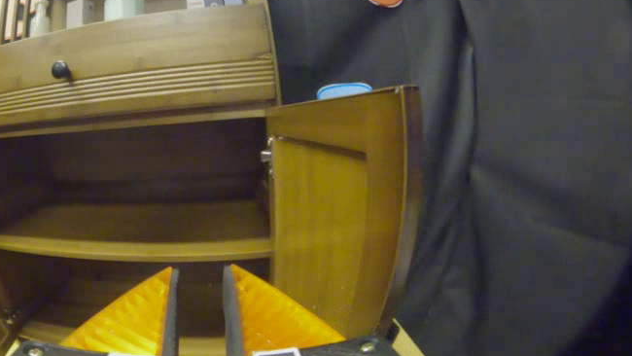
- dist the pale cup at pixel <122, 5> to the small bottle at pixel <40, 17> (inches)?
- approx. 10.3 in
- Hey, which is nearer the camera, the small bottle at pixel <40, 17> or the shoe cabinet at pixel <116, 75>?
- the shoe cabinet
- Is the pale cup at pixel <122, 5> less than 30 in away from where the picture was taken? Write 1 for yes and 0 for no.
- 1
- Less than 20 in between the lens and the surface at <135, 33>? Write 1 for yes and 0 for no.
- 1
- Depth reading at the surface at <245, 63> (inches)?
- approx. 14.5 in
- From the camera, how far is the surface at <64, 231> (inches)?
- approx. 18.0 in
- How far away from the viewer does the surface at <296, 338> sit (inches)?
- approx. 3.6 in
